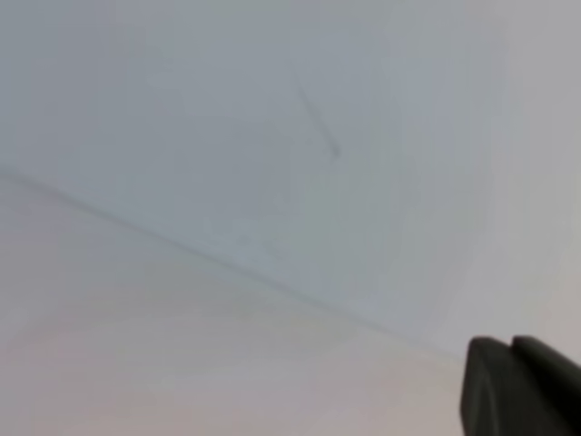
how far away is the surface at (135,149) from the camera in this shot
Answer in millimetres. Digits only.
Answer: 268
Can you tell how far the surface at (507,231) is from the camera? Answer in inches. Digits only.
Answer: 10.0
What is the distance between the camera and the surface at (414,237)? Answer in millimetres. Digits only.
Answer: 257
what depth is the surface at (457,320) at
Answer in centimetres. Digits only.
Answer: 25.5
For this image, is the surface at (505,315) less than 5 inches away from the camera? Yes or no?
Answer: no
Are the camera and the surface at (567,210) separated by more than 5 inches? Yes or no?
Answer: yes
